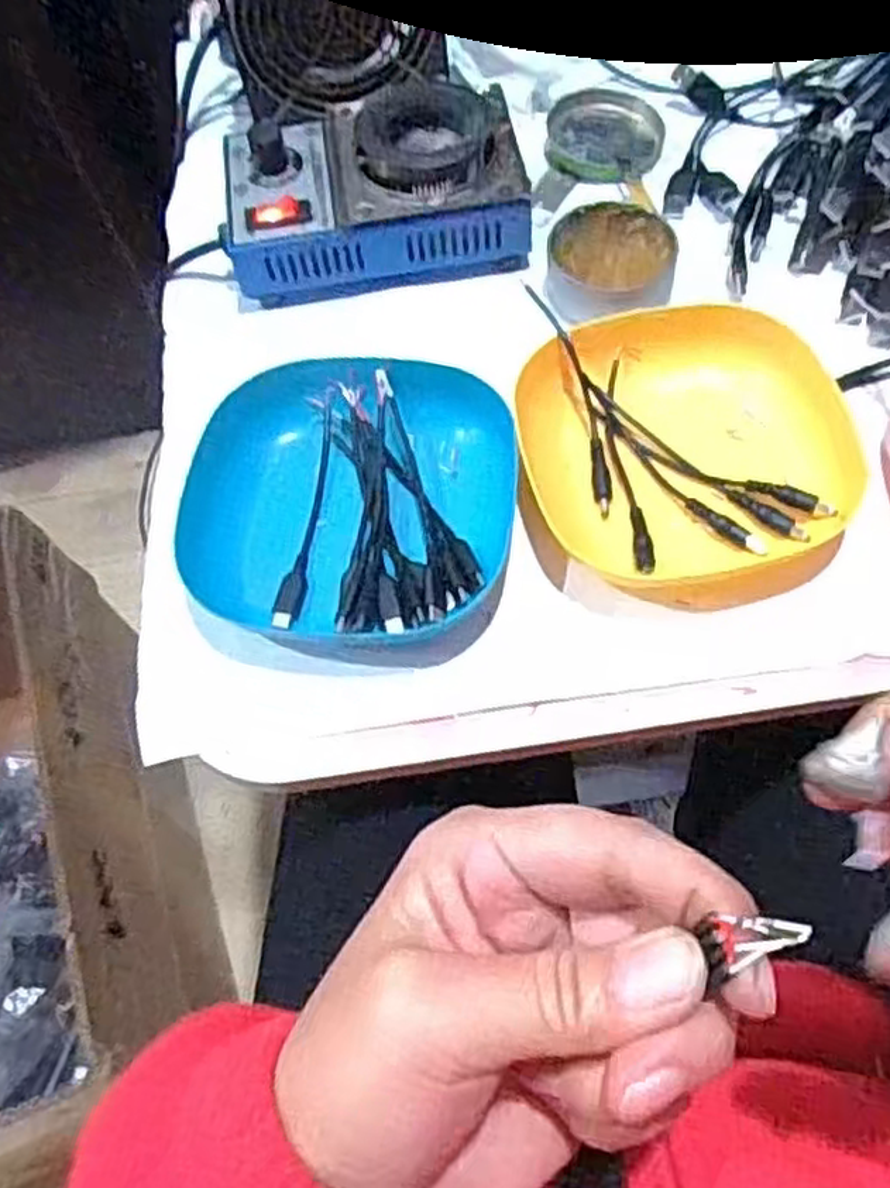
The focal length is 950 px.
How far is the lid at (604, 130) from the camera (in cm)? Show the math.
Endpoints: (545, 135), (665, 135)
Real size ≈ 6.8 cm
Apparent size = 665 − 545 = 120 px
Distance from the camera = focal length × real size / apparent size = 950 × 6.8 / 120 = 53.8 cm
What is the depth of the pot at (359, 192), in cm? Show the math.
Endpoints: (224, 225), (529, 180)
Real size ≈ 15.8 cm
Apparent size = √((529 − 224)² + (225 − 180)²) = 308 px
Distance from the camera = focal length × real size / apparent size = 950 × 15.8 / 308 = 48.7 cm
